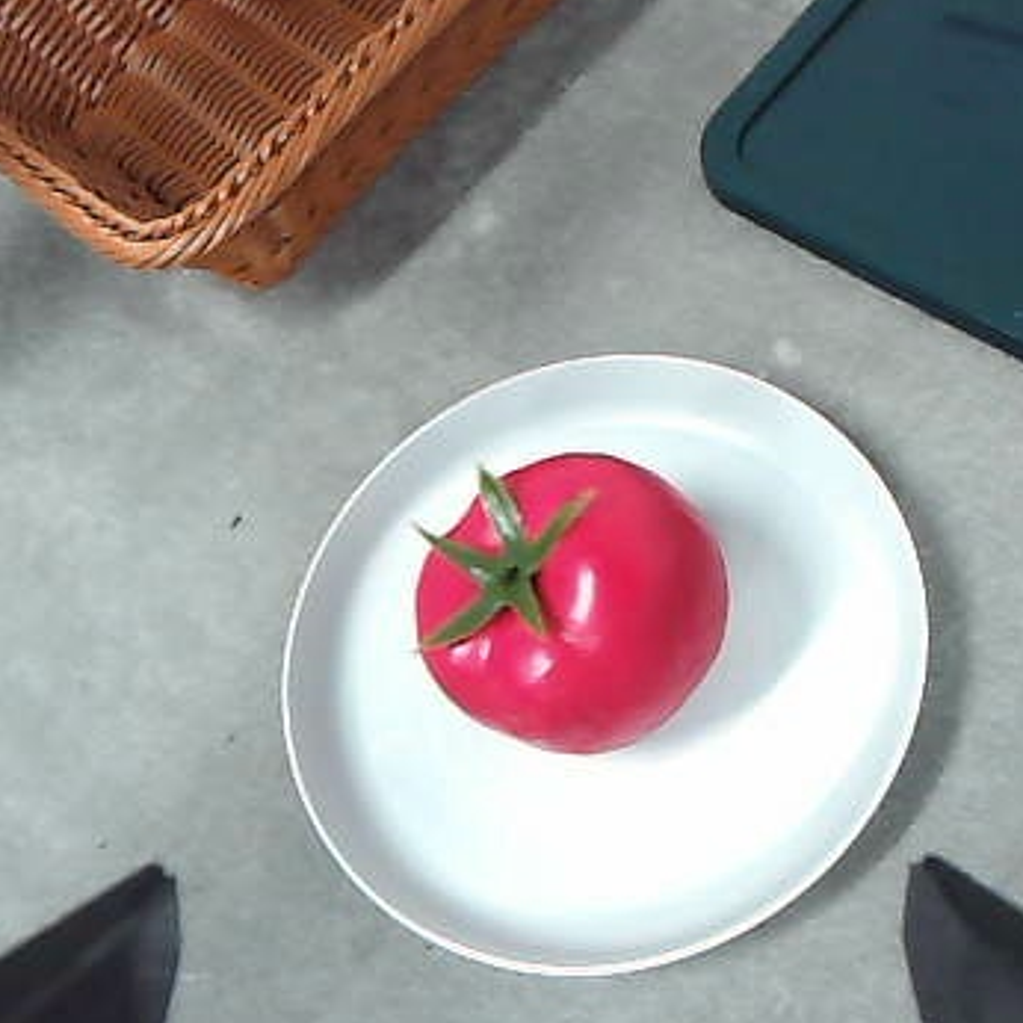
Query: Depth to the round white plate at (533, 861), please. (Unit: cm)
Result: Maybe 37 centimetres.
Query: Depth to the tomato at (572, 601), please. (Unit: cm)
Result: Maybe 33 centimetres.
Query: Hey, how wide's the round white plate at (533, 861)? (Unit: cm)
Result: It's about 18 centimetres across.
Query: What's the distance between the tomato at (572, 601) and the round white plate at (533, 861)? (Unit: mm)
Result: About 82 millimetres.
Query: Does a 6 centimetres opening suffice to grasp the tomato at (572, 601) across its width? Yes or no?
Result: No
